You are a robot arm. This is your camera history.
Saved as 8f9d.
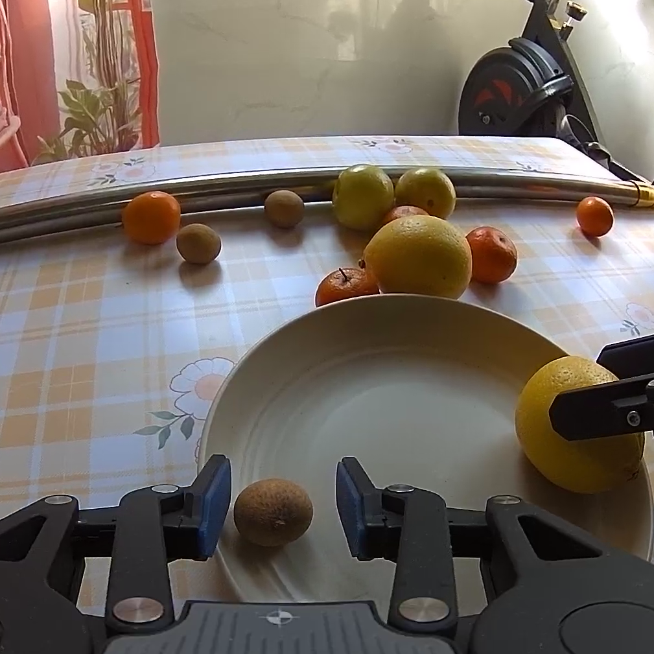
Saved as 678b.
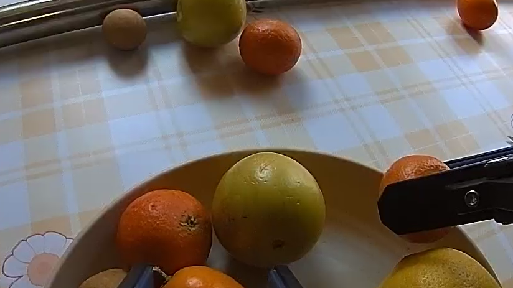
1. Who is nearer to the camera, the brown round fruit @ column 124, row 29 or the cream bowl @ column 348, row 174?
the cream bowl
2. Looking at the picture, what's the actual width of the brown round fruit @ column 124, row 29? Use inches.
approx. 1.1 inches
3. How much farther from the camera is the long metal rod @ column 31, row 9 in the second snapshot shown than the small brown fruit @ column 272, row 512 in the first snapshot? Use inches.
4.8 inches
